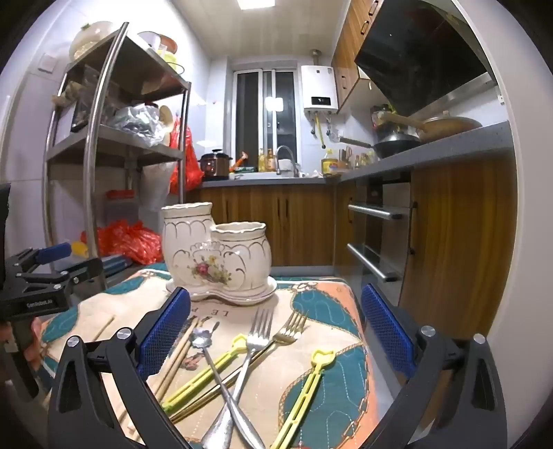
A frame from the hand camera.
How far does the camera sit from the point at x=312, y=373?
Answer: About 159 mm.
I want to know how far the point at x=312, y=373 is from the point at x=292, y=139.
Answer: About 2351 mm.
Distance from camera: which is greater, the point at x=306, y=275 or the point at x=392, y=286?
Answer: The point at x=306, y=275.
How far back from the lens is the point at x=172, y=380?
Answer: About 145 mm.
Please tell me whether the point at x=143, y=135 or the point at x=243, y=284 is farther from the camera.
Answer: The point at x=143, y=135.
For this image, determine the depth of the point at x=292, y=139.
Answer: About 2220 mm.
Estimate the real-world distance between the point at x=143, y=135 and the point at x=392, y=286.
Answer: About 991 mm.
